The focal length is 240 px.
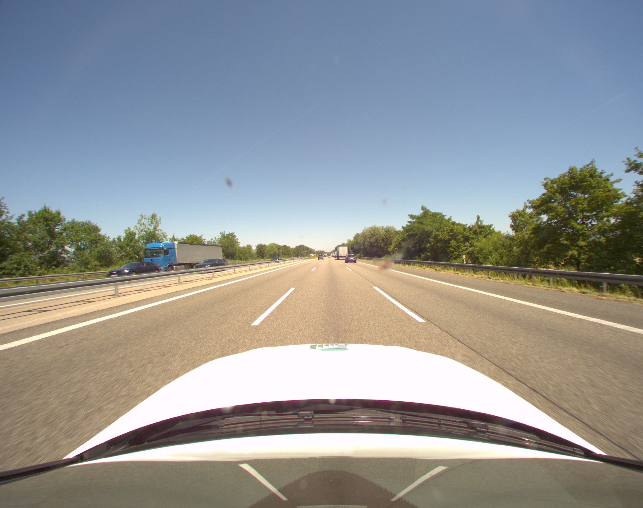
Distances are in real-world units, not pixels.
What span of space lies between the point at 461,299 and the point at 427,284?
4.13m

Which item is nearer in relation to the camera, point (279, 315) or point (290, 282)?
point (279, 315)

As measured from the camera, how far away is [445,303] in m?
7.23

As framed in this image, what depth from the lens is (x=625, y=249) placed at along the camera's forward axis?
1103 centimetres

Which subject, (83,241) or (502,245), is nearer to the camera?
(502,245)

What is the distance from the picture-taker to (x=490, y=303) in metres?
7.14

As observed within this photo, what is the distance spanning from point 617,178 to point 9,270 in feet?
154

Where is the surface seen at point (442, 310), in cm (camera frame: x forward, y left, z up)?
(634, -306, -152)

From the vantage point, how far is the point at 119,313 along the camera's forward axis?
21.2ft

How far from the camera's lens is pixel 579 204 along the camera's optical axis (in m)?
13.3

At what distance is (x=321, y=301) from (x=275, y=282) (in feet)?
20.4

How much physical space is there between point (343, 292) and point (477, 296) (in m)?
4.80

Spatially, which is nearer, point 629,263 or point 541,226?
point 629,263

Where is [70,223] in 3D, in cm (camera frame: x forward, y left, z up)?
(3272, 3473, 386)

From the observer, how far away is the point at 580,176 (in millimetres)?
13534

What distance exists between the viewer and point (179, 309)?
273 inches

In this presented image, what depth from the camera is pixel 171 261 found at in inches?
1190

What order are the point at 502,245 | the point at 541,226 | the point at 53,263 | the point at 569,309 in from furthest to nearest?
the point at 53,263 → the point at 502,245 → the point at 541,226 → the point at 569,309

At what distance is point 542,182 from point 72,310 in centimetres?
2365

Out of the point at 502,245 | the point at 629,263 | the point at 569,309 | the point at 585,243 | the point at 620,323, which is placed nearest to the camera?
the point at 620,323

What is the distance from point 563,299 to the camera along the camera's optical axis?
303 inches

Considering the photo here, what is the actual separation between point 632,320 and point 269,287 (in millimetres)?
11301

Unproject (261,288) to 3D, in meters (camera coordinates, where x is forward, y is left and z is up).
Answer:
(11.01, 2.95, -1.63)
